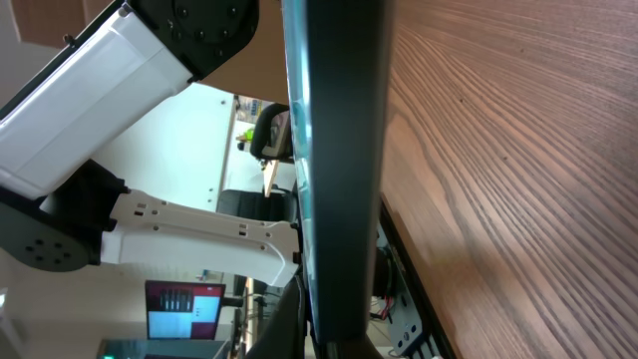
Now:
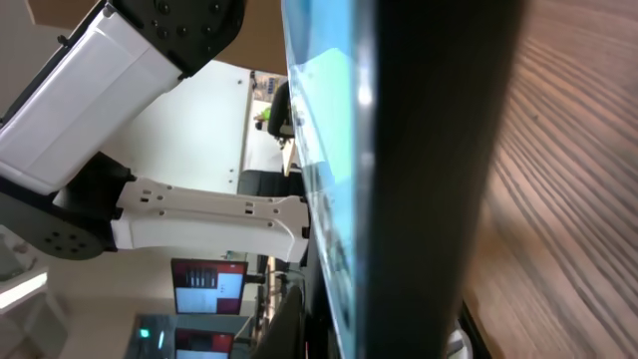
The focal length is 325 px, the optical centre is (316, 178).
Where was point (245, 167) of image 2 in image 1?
[225, 186]
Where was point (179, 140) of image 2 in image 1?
[159, 157]
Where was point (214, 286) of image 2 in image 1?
[190, 310]
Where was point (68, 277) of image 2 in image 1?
[29, 299]
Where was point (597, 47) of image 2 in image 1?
[555, 102]
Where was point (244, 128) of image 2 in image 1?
[226, 148]
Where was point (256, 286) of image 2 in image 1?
[233, 310]
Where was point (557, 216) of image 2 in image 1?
[526, 250]
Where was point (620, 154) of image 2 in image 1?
[576, 196]
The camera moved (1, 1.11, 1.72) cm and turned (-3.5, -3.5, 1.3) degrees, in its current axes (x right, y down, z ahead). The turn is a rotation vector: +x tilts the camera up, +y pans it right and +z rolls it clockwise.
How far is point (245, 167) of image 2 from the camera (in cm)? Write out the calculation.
In image 1: (225, 186)
Lens distortion: small
Without the rotation = (225, 186) rotated by (3.5, 3.5, -1.3) degrees = (246, 168)
Parallax in x = 246 - 245 = 1 px, too small to triangulate
Depth by eye ≈ 254.3 cm
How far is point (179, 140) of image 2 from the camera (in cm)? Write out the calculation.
In image 1: (159, 157)
Lens distortion: small
Without the rotation = (159, 157) rotated by (3.5, 3.5, -1.3) degrees = (181, 141)
Parallax in x = 181 - 179 = 2 px, too small to triangulate
Depth by eye ≈ 235.9 cm
